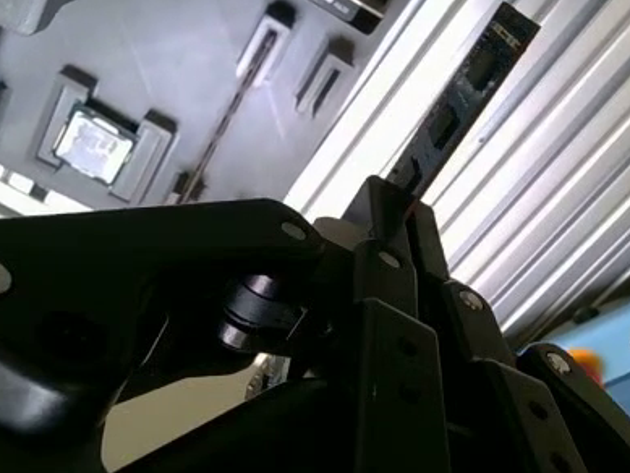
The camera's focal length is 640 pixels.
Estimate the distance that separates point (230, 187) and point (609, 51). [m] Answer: roughly 0.226 m
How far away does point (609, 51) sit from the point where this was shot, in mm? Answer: Looks like 337 mm.
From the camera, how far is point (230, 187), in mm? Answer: Estimated at 381 mm.
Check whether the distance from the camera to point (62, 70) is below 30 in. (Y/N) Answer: Y
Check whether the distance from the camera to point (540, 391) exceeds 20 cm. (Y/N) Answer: N
